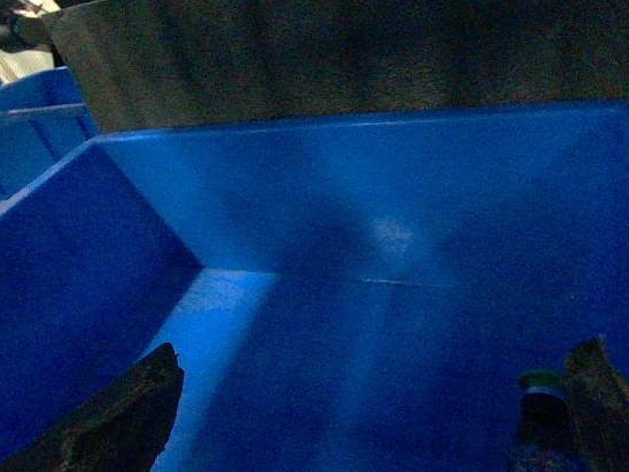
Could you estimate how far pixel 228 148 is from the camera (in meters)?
0.40

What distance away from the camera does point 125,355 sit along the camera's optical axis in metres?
0.45

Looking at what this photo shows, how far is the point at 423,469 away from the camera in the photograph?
0.30 metres

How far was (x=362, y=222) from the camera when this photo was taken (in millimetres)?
400

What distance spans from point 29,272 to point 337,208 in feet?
0.88

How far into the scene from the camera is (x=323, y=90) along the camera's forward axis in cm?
35.8

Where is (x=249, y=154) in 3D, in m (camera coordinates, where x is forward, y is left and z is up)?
(0.395, 0.055, 0.069)

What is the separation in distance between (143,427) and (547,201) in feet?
1.03

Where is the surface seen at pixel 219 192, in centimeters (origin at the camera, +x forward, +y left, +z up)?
(44.0, 9.0, 4.0)

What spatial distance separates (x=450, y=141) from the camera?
32.2 cm

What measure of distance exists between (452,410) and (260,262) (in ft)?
0.80

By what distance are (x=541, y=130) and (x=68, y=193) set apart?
15.59 inches

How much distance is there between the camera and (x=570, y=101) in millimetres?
292

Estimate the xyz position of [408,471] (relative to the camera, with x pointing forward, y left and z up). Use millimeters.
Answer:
(302, -64, -160)

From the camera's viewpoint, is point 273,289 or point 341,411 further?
point 273,289

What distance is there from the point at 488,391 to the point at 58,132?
730mm

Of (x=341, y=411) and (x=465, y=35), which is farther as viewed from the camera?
(x=341, y=411)

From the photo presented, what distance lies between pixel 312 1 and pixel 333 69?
0.05 m

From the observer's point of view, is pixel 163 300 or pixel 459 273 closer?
pixel 459 273

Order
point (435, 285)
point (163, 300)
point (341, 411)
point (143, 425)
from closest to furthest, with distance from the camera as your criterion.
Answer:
point (143, 425)
point (341, 411)
point (435, 285)
point (163, 300)

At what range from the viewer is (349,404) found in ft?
1.16

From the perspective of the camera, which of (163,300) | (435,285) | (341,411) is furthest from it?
(163,300)

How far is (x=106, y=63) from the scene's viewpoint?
42.0 cm
